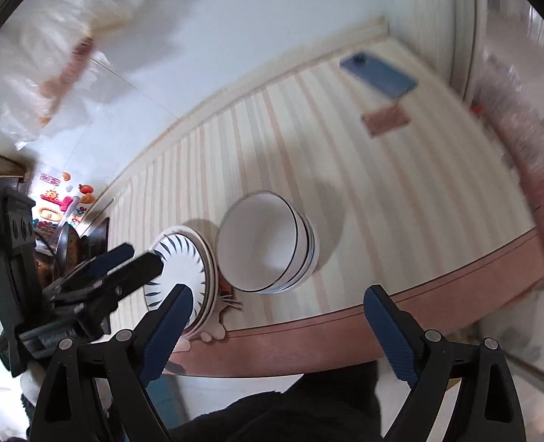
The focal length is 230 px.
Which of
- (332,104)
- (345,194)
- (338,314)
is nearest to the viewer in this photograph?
(338,314)

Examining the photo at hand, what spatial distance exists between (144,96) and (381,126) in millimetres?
475

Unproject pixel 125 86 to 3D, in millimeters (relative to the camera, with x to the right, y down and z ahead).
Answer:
(-311, -283, 358)

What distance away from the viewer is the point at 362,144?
0.314m

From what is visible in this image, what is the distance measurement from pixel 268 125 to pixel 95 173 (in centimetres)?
56.1

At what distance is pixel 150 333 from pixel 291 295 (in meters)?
0.258

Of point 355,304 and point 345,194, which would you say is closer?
point 355,304

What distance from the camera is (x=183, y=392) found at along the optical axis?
1.215 metres

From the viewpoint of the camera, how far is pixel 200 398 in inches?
45.25

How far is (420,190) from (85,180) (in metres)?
0.857

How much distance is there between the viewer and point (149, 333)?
0.070 meters

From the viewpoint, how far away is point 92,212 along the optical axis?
0.701 meters

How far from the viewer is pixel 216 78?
0.420 m

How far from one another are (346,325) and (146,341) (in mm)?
259

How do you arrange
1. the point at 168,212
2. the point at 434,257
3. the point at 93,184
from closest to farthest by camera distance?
the point at 434,257 < the point at 168,212 < the point at 93,184

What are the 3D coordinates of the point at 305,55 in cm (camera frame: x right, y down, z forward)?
(6.7, -34.4, 39.2)

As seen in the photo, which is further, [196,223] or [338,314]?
[196,223]

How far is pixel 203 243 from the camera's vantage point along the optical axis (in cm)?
36.2

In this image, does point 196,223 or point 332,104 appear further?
point 196,223

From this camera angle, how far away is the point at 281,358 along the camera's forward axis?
0.291 metres

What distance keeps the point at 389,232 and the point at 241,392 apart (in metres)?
1.270

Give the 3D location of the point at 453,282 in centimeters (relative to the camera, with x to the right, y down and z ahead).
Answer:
(21.9, 7.5, 21.1)

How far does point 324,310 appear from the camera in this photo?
28.3 centimetres
